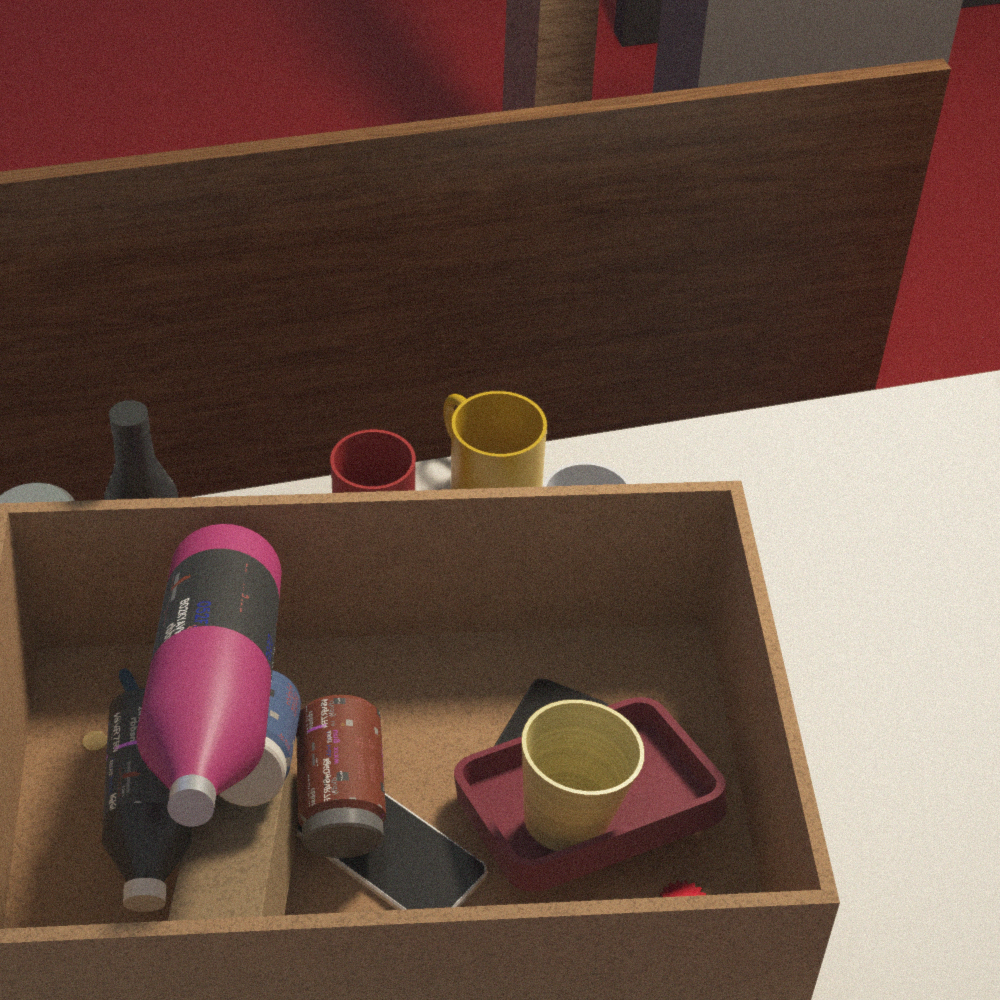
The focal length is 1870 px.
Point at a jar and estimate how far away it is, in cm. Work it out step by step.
Position in the image: (340, 776)
Edge pixels: (338, 695), (343, 857)
Size in the image = sqrt((343 - 338)^2 + (857 - 695)^2) = 162 px
Physical size ≈ 12.4 cm
Depth = focal length * physical size / size in the image = 1870 * 12.4 / 162 = 143.1 cm
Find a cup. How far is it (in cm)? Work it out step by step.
Position in the image: (576, 762)
Edge pixels: (583, 700), (583, 841)
Size in the image = 841 - 700 = 141 px
Physical size ≈ 10.5 cm
Depth = focal length * physical size / size in the image = 1870 * 10.5 / 141 = 139.3 cm
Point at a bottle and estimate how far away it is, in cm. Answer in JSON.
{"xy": [138, 812], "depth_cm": 134.6}
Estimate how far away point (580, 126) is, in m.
1.892
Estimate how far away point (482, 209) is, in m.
1.935
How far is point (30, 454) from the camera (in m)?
2.014
